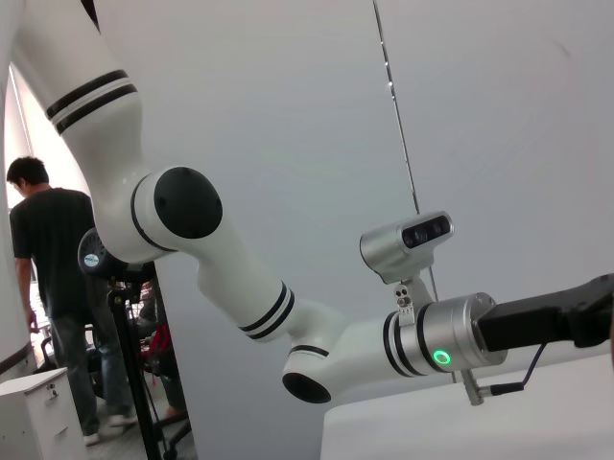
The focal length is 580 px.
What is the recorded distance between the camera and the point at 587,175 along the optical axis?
80.9cm

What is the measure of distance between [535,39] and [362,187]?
0.31 meters

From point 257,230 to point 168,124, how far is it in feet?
0.67

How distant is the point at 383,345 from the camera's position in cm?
53.8

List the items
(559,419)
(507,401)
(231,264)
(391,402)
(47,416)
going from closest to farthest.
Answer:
(231,264)
(559,419)
(507,401)
(391,402)
(47,416)

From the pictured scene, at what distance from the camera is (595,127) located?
80.6 centimetres

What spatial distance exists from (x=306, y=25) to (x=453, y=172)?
0.30m

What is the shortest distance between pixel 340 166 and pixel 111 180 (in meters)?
0.42

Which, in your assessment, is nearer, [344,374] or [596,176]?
[344,374]

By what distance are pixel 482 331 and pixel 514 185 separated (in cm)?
38.9

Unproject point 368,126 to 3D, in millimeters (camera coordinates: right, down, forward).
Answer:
(79, -150, 833)

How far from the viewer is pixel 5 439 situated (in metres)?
2.60

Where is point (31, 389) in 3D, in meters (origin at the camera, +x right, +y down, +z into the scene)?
(-1.264, 0.709, 2.627)

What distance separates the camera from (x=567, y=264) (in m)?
0.81

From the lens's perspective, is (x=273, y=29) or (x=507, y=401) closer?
(x=507, y=401)

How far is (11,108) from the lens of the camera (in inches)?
184.53

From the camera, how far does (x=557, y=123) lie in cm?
81.1

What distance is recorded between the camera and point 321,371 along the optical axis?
0.56 m

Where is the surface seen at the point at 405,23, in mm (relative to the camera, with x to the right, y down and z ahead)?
(130, -294, 826)

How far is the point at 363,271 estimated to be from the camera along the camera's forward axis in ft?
2.76

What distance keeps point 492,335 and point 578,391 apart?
286mm

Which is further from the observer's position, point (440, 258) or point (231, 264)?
point (440, 258)

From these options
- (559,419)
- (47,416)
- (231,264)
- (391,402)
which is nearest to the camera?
(231,264)
